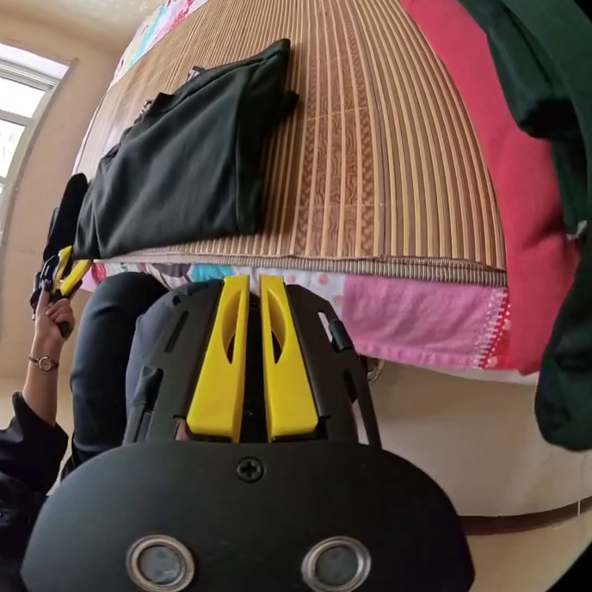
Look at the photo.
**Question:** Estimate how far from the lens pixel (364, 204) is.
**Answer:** 7 inches

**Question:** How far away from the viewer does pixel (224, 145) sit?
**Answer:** 8 inches

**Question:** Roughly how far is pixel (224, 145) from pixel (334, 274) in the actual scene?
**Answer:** 6 inches

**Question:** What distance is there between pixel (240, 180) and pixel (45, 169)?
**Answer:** 70 inches

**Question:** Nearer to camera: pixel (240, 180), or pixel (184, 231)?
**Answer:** pixel (240, 180)

